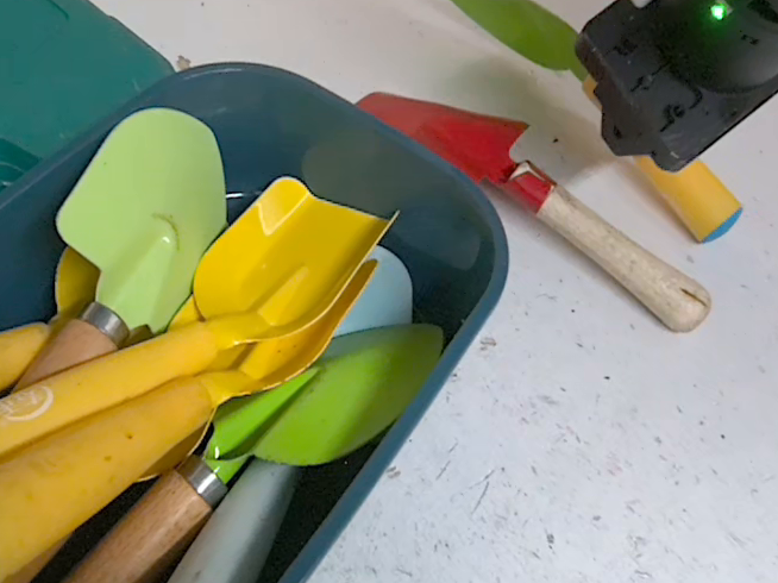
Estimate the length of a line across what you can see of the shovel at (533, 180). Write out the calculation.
Real size ≈ 17.1 cm
Edges: (421, 101), (710, 306)
Size in the image = sqrt((710 - 421)^2 + (306 - 101)^2) = 354 px
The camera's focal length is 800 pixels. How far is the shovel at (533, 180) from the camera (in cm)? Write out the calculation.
Depth = focal length * real size / size in the image = 800 * 17.1 / 354 = 38.6 cm
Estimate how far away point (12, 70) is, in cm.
33.5
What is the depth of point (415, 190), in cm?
33.7
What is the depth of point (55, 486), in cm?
20.6
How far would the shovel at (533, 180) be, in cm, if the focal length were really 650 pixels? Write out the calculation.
Depth = focal length * real size / size in the image = 650 * 17.1 / 354 = 31.4 cm
